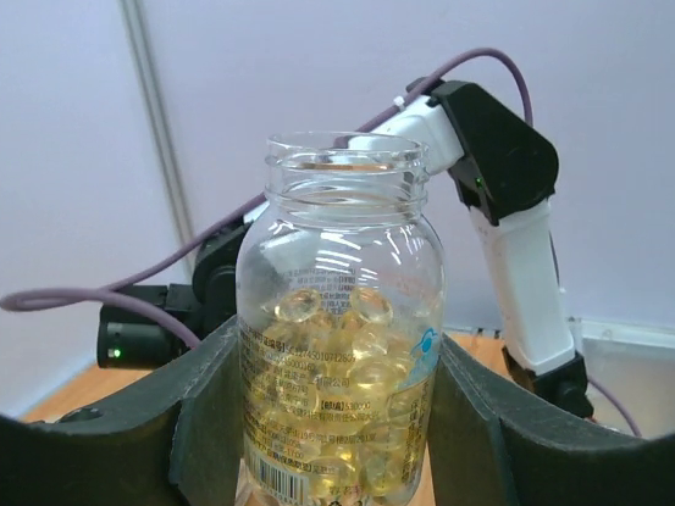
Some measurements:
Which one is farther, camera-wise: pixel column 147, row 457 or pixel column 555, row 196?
Pixel column 555, row 196
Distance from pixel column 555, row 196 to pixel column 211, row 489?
78 cm
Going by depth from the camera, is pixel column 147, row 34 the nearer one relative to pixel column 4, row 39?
No
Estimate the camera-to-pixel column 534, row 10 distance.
68 cm
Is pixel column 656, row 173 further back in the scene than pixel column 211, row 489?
Yes
